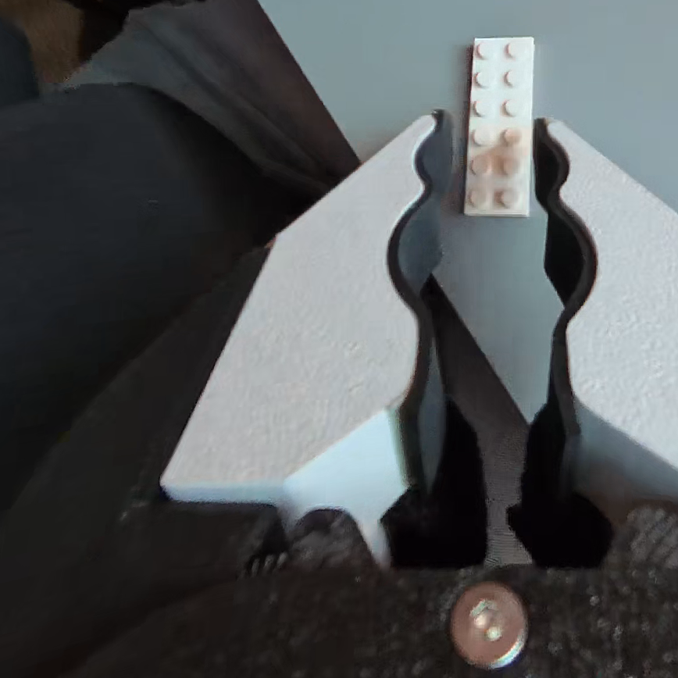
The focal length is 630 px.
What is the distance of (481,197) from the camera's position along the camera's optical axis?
0.498ft

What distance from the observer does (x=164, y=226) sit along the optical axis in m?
0.240

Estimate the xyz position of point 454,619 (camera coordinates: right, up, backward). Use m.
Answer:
(0.010, -0.021, -0.056)

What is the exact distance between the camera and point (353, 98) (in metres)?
0.170

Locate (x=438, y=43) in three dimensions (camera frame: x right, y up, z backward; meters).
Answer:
(0.026, 0.081, -0.160)

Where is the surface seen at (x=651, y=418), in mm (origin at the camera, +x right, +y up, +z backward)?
(35, -9, -67)

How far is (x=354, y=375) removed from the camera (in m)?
0.080

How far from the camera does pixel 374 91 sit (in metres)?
0.167

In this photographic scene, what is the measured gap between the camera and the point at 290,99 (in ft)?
1.234

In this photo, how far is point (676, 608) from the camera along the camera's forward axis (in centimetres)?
5.1

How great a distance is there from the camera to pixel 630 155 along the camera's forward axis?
139mm

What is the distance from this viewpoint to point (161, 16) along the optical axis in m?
0.397
